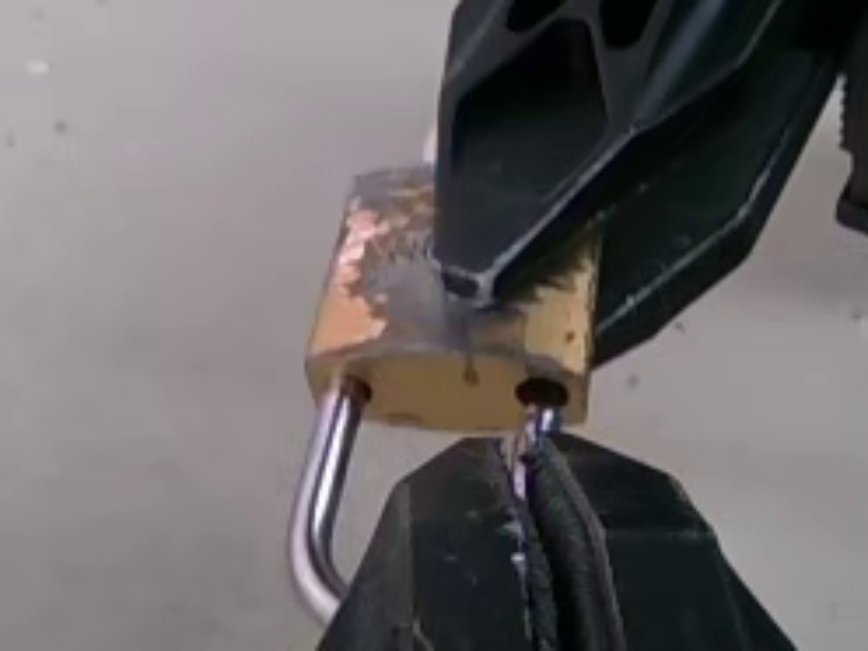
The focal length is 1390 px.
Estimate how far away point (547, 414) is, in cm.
11.2
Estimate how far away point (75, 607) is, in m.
0.20
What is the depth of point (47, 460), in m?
0.22
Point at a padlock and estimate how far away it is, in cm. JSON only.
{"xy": [407, 355], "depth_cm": 11.2}
